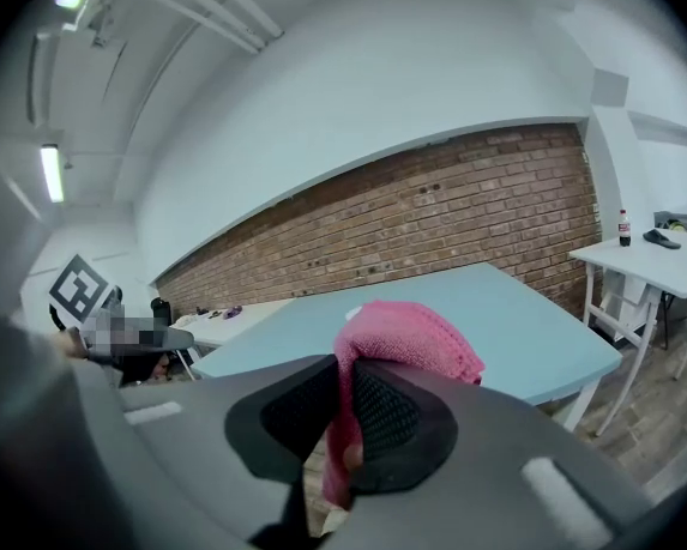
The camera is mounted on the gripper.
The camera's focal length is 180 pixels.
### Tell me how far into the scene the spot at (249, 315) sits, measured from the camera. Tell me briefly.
112.4 cm or so.

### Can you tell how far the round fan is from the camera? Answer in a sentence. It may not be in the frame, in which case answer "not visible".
not visible

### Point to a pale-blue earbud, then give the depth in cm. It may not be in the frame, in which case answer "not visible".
not visible

